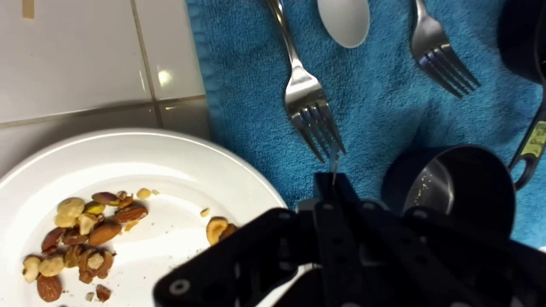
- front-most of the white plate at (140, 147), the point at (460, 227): The point at (460, 227).
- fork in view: True.
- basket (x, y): Not in frame.
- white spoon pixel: (348, 21)
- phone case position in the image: Not in the image.
